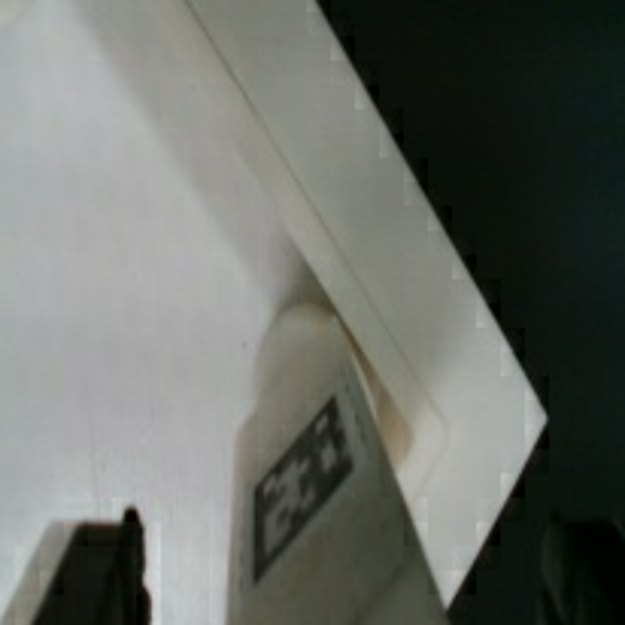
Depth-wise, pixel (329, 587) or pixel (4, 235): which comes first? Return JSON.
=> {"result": "pixel (329, 587)"}
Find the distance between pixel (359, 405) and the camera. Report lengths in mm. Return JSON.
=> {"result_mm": 90}
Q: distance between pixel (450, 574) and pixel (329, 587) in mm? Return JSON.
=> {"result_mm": 76}
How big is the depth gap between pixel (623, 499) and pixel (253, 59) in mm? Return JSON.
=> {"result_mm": 59}
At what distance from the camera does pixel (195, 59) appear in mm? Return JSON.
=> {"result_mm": 109}
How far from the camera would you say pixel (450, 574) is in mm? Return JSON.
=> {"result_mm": 133}
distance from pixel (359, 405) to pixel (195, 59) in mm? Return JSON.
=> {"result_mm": 59}
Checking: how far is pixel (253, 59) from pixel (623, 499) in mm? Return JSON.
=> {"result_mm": 153}
